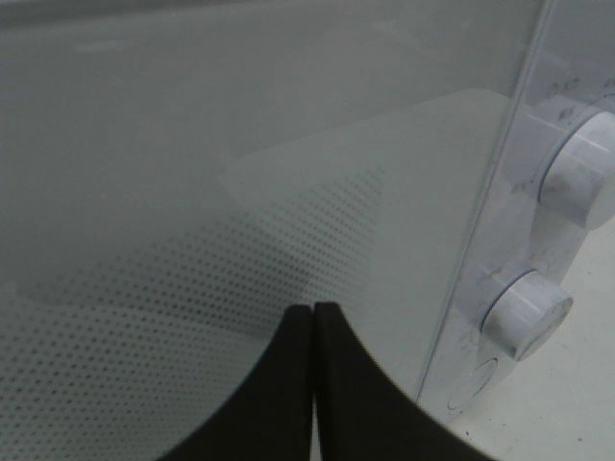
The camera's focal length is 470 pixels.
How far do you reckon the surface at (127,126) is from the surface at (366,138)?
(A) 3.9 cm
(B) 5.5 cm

B

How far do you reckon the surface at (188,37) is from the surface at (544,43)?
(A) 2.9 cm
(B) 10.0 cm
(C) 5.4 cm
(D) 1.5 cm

B

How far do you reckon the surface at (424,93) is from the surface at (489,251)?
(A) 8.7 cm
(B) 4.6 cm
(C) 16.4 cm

A

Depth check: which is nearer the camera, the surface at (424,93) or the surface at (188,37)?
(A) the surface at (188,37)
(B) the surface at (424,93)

A

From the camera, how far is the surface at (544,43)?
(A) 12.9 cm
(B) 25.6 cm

A

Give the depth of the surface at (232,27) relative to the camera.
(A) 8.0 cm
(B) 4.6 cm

A

